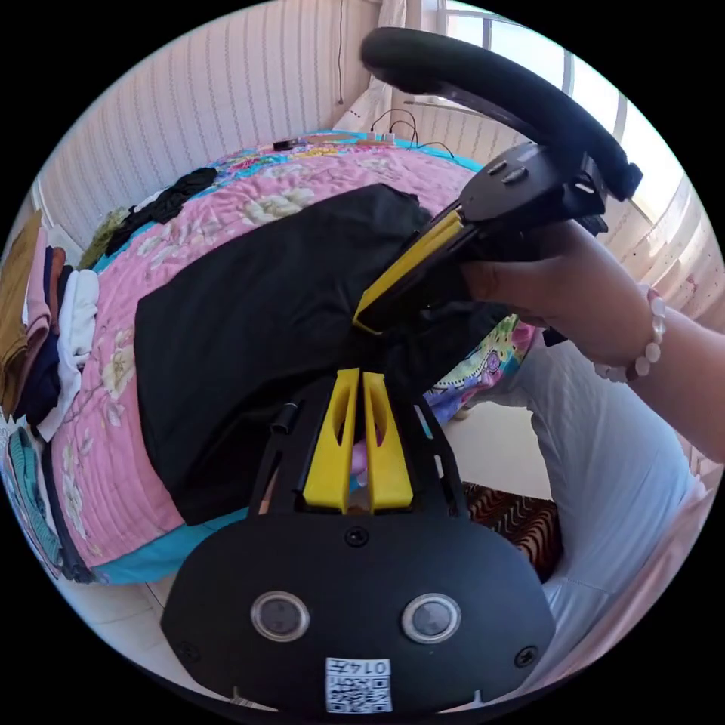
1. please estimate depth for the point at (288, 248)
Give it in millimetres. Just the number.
273
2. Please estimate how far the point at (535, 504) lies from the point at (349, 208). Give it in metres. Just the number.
0.581
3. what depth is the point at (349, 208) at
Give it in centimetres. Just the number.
30.2
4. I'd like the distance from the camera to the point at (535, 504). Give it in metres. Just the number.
0.231
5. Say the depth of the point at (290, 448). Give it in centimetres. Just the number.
7.4
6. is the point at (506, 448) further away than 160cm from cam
no
